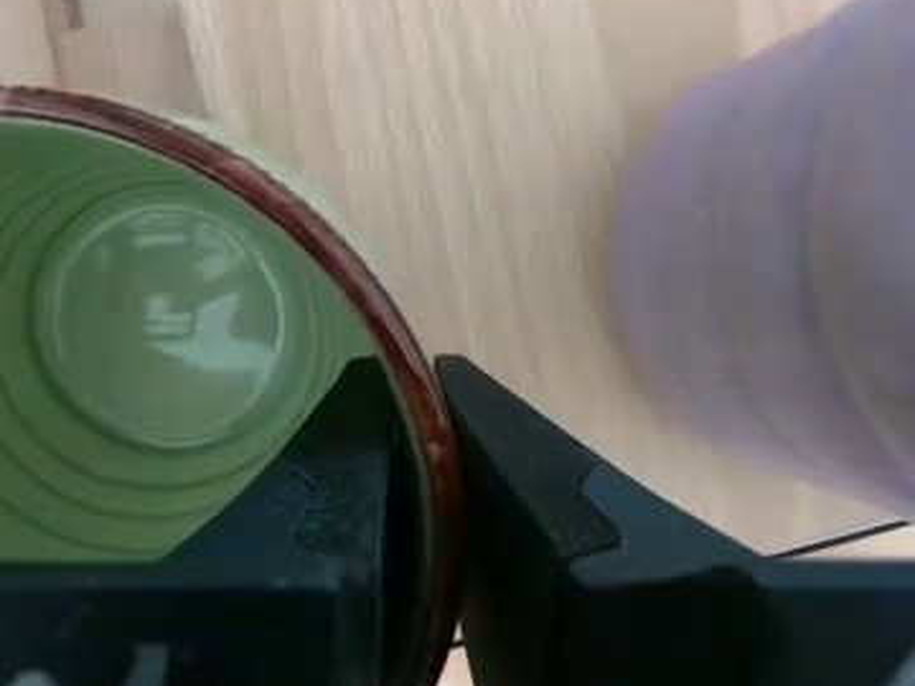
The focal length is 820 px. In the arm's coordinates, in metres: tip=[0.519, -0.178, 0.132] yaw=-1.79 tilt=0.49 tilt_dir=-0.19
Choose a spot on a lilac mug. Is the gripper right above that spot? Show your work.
Lilac mug: at (908, 242)
Going straight down, the gripper lands at: (392, 371)
Offset right in the image ≈ 0.055 m
Offset up in the image ≈ 0.017 m
Image right, in the arm's axes = (cos(yaw), sin(yaw)) = (cos(-1.79), sin(-1.79)) = (-0.217, -0.976)
Image up, in the arm's axes = (-sin(yaw), cos(yaw)) = (0.976, -0.217)
Move = offset right · image right + offset up · image up = 0.055 · (-0.217, -0.976) + 0.017 · (0.976, -0.217) = (0.005, -0.057) m
New position = tip + move = (0.519, -0.178) + (0.005, -0.057) = (0.524, -0.235) m
Length of the move = √(0.005² + (-0.057)²) = 0.057 m
Lined up (within 0.02 m)? 0.057 ≥ 0.02, so no
